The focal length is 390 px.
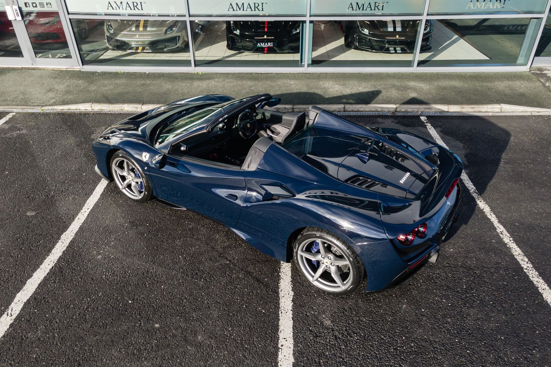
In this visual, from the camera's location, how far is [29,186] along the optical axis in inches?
216

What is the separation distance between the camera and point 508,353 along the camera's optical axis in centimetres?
324

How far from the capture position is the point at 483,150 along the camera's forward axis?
20.3ft

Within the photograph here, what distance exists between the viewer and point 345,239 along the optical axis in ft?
11.1

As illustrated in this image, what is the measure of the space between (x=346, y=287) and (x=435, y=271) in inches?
41.8

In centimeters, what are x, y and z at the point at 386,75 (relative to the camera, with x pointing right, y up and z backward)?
(252, 244, -894)

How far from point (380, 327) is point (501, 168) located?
3564mm

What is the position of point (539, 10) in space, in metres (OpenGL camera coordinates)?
(5.70, 3.73, -8.52)

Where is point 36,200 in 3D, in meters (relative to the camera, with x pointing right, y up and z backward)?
(-3.17, -0.23, -5.22)

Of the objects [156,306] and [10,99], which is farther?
[10,99]

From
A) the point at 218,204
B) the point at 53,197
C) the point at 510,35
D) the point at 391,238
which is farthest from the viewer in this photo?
the point at 510,35

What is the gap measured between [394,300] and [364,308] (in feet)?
1.02

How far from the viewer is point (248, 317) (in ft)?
11.9

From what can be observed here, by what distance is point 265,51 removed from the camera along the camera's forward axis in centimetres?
927

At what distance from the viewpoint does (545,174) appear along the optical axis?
5.55 m

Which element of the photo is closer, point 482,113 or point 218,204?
point 218,204

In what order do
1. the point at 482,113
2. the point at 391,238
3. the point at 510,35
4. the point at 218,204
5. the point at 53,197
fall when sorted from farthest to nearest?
the point at 510,35
the point at 482,113
the point at 53,197
the point at 218,204
the point at 391,238

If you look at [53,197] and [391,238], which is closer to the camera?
[391,238]

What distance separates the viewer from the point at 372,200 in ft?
11.4

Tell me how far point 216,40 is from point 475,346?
8.20m

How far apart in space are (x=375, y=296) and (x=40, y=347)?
3026mm

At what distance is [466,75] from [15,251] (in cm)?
913

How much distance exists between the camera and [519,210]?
4898 mm
